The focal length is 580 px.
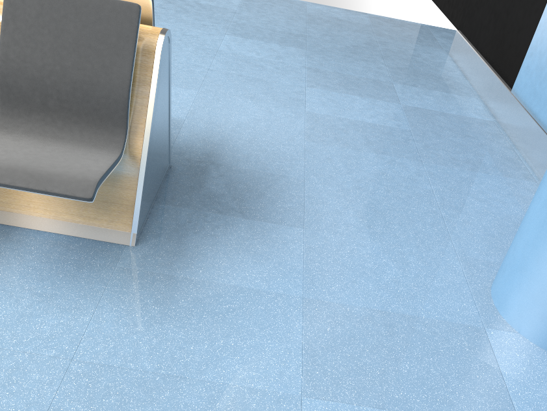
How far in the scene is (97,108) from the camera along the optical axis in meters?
2.19

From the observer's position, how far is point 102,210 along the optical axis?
2326mm

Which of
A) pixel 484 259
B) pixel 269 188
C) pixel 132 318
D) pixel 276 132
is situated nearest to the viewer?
pixel 132 318

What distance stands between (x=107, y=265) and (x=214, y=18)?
393 centimetres

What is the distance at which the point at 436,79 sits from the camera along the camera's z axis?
5124 mm

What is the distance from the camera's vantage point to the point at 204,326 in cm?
203

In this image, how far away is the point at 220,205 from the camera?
108 inches

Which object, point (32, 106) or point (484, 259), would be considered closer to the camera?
point (32, 106)

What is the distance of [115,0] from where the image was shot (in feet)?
6.93

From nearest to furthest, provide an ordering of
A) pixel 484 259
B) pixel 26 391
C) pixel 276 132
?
1. pixel 26 391
2. pixel 484 259
3. pixel 276 132

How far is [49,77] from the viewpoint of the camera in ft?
7.07

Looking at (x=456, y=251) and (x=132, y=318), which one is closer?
(x=132, y=318)

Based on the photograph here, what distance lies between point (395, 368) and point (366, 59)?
12.5 ft

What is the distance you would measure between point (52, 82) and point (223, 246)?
0.93 m

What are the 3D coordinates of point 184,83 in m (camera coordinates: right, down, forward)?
(-0.62, -0.84, 3.99)

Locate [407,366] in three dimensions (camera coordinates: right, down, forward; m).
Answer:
(0.47, 0.57, 2.04)

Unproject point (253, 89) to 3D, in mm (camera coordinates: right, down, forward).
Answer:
(-146, -829, 4130)

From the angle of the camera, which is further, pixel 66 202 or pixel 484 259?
pixel 484 259

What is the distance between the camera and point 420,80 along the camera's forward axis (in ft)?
16.4

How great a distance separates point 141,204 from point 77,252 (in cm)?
32

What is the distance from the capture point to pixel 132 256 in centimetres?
230

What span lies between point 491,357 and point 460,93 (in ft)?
10.6

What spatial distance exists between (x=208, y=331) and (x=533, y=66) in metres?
3.24
